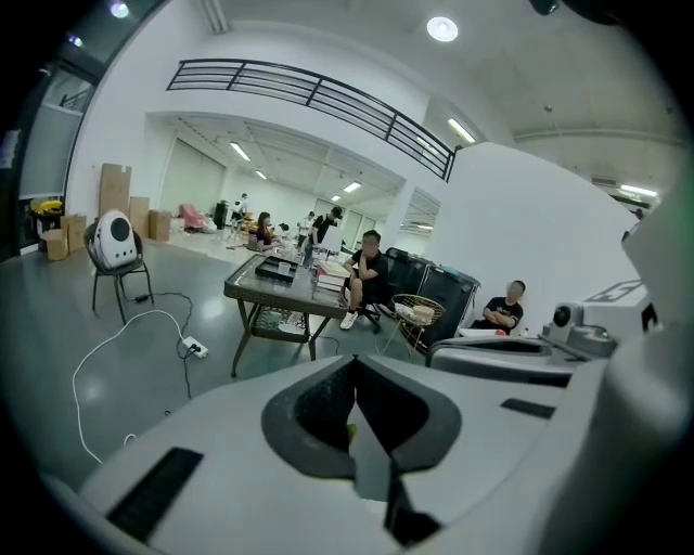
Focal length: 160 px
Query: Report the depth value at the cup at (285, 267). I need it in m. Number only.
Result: 0.90
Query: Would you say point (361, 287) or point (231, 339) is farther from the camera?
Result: point (361, 287)
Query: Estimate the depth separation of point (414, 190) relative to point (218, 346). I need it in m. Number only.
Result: 2.06
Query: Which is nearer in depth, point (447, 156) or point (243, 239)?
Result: point (447, 156)
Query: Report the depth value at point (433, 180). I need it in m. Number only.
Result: 2.82
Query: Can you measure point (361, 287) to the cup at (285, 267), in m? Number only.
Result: 0.98
